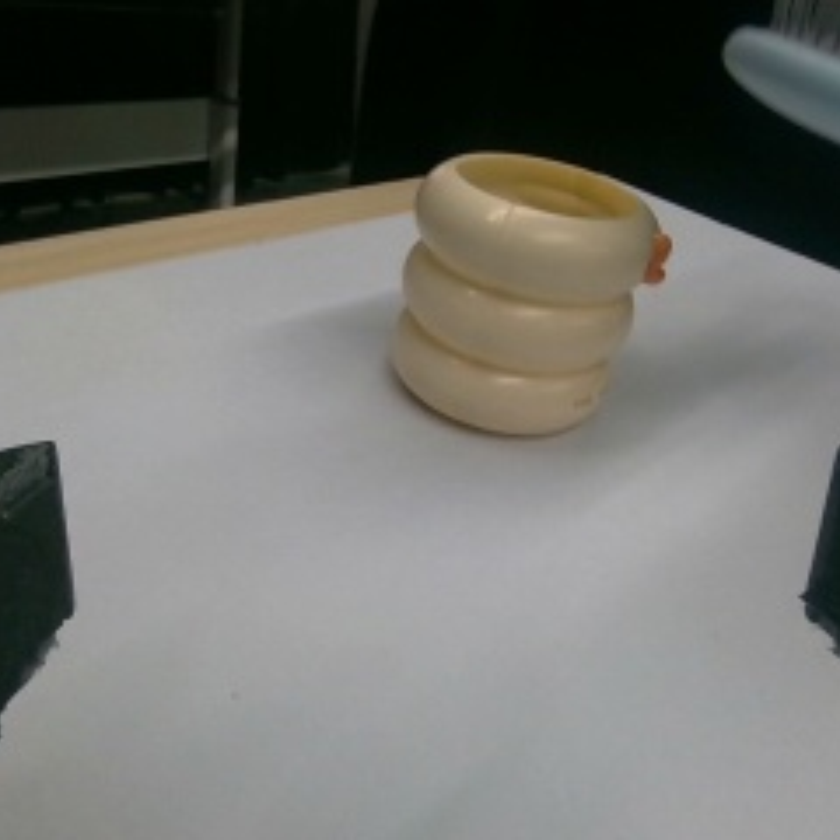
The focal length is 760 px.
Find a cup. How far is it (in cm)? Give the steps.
Pixel: (530, 295)
Endpoints: (405, 277), (633, 315)
Apparent span = sqrt((633 - 405)^2 + (315 - 277)^2) = 231 px
Physical span ≈ 9.7 cm
Distance = focal length * physical span / apparent span = 760 * 9.7 / 231 = 31.9 cm
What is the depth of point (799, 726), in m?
0.235
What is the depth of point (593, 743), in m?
0.218
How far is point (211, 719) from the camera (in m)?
0.204
